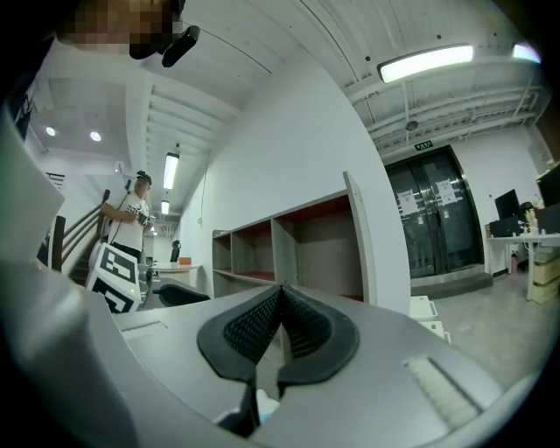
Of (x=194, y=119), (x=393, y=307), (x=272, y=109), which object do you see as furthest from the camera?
(x=194, y=119)

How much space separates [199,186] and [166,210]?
2562 millimetres

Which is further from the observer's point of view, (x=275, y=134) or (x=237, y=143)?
(x=237, y=143)

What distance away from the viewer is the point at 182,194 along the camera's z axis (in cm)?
320.3

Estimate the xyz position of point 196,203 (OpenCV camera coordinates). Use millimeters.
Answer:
(-1480, -291, 2055)

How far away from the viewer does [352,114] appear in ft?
1.28

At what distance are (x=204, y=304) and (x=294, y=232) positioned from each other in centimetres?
43.1

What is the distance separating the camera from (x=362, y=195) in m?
0.36

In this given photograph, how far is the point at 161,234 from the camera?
426.6cm

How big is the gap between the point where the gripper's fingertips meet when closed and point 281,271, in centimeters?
31.1

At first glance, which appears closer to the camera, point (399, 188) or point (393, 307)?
point (393, 307)

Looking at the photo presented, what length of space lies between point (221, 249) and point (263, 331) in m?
0.88

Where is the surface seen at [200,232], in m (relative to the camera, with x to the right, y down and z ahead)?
(-1.073, 0.161, 1.590)

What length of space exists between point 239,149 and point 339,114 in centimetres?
88.4

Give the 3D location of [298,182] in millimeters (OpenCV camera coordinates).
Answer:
(72, -158, 538)

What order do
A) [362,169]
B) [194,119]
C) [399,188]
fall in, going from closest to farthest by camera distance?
[362,169] → [194,119] → [399,188]

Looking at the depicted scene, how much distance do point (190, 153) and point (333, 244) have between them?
2766 millimetres

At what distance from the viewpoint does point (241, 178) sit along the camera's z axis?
2.994 ft

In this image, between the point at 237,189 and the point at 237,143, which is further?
the point at 237,143

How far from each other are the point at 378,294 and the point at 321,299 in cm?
34.8

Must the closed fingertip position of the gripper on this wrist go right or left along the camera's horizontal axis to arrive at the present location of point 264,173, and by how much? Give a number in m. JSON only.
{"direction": "left", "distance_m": 0.089}

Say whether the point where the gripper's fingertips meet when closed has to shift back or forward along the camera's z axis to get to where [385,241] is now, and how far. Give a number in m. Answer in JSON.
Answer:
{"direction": "forward", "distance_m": 0.194}

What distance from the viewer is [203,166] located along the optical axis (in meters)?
2.10

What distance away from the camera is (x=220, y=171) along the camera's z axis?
1.32 m

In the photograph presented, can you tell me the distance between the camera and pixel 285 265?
1.375 ft

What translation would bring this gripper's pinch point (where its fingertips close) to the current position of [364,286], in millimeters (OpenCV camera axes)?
(171, 79, 114)

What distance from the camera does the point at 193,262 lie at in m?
1.76
